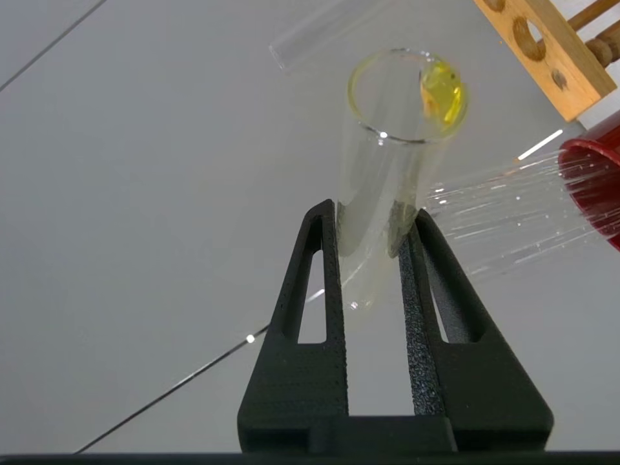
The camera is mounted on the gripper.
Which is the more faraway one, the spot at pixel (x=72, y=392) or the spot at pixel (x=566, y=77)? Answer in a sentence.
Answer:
The spot at pixel (x=72, y=392), it's more distant.
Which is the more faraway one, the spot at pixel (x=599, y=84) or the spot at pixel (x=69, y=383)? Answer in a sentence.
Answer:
The spot at pixel (x=69, y=383), it's more distant.
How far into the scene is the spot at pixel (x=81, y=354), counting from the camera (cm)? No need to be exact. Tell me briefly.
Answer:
Roughly 48 cm.
